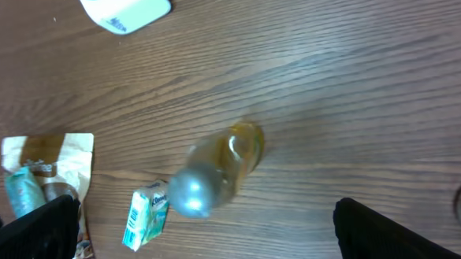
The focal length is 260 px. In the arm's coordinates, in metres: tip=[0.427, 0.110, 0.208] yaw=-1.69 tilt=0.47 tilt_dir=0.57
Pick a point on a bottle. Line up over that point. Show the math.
Bottle: at (224, 155)
Going straight down, the gripper lands at: (270, 133)
Gap right in the picture ≈ -0.021 m
Gap up in the picture ≈ -0.001 m
Picture right, in the arm's axes = (cos(yaw), sin(yaw)) = (cos(-1.69), sin(-1.69)) = (-0.119, -0.993)
Picture up, in the arm's axes = (-sin(yaw), cos(yaw)) = (0.993, -0.119)
Move = gap right × picture right + gap up × picture up = -0.021 × (-0.119, -0.993) + (-0.001) × (0.993, -0.119) = (0.002, 0.021) m
Goal = tip + move = (0.427, 0.110) + (0.002, 0.021) = (0.429, 0.131) m
Distance to move = √(0.002² + 0.021²) = 0.021 m
Already lined up (within 0.02 m)? 0.021 ≥ 0.02, so no
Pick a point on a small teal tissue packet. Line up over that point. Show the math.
Small teal tissue packet: at (149, 201)
Going straight down, the gripper lands at: (270, 133)
Gap right in the picture ≈ -0.132 m
Gap up in the picture ≈ -0.078 m
Picture right, in the arm's axes = (cos(yaw), sin(yaw)) = (cos(-1.69), sin(-1.69)) = (-0.119, -0.993)
Picture up, in the arm's axes = (-sin(yaw), cos(yaw)) = (0.993, -0.119)
Move = gap right × picture right + gap up × picture up = -0.132 × (-0.119, -0.993) + (-0.078) × (0.993, -0.119) = (-0.062, 0.140) m
Goal = tip + move = (0.427, 0.110) + (-0.062, 0.140) = (0.365, 0.250) m
Distance to move = √((-0.062)² + 0.140²) = 0.153 m
Already lined up (within 0.02 m)? 0.153 ≥ 0.02, so no
